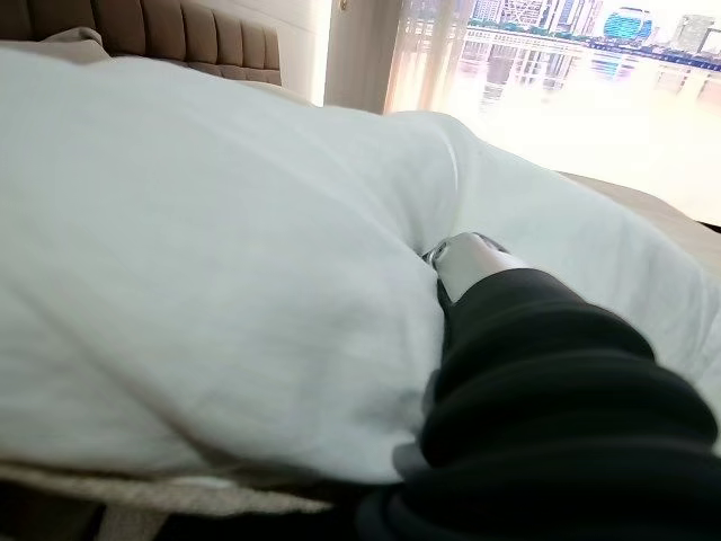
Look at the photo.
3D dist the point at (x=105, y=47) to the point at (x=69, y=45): 4.0 inches
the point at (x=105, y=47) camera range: 36.6 inches
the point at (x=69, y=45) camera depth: 33.3 inches
